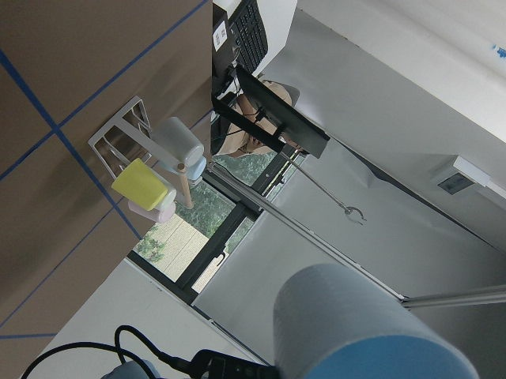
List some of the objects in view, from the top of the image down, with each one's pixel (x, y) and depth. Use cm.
black keyboard: [246, 24]; 117.0 cm
black box: [222, 54]; 102.9 cm
black monitor: [286, 119]; 107.4 cm
white cup rack: [141, 134]; 68.7 cm
yellow cup: [137, 182]; 66.9 cm

